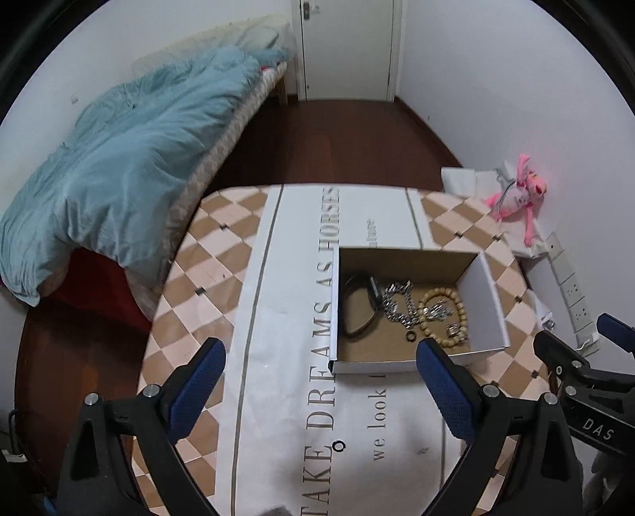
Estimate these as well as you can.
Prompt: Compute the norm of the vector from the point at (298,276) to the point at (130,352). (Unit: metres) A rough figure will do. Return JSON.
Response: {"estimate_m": 0.81}

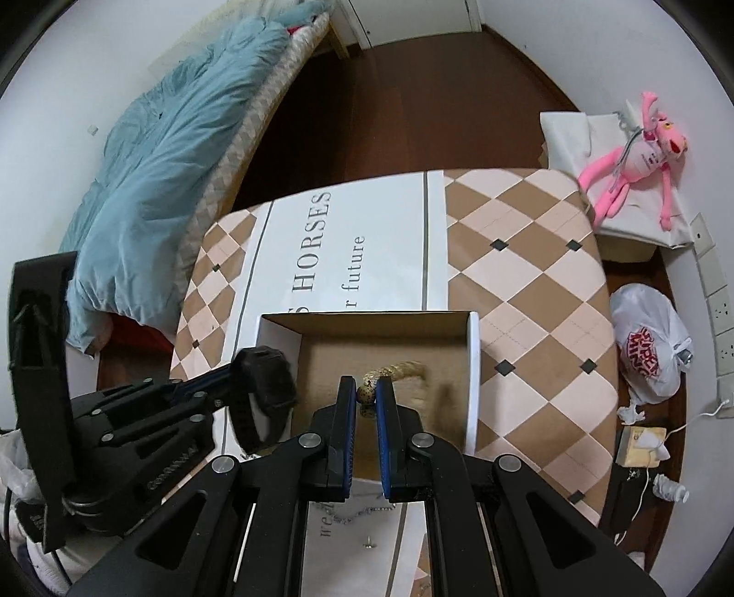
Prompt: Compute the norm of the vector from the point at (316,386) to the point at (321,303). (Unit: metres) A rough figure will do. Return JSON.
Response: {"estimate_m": 0.09}

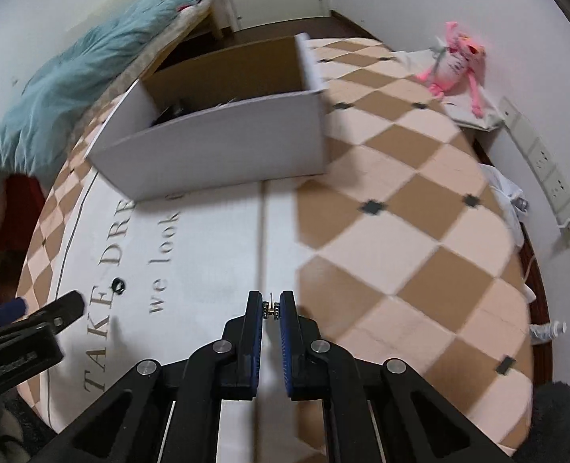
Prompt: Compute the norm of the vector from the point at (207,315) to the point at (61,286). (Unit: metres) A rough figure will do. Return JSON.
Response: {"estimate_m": 0.18}

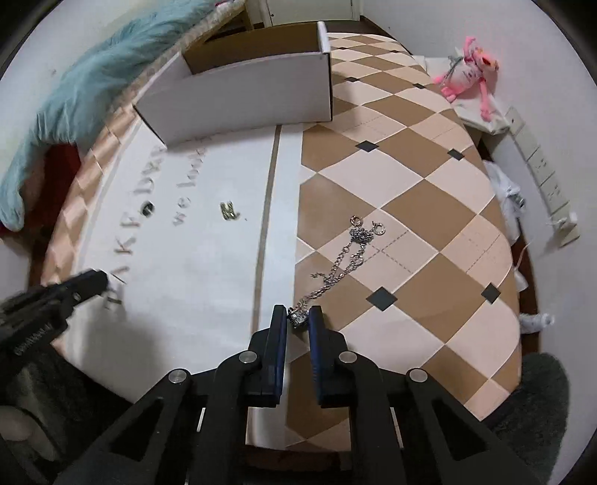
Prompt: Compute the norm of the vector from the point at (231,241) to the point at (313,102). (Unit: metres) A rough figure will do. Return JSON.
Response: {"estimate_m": 0.13}

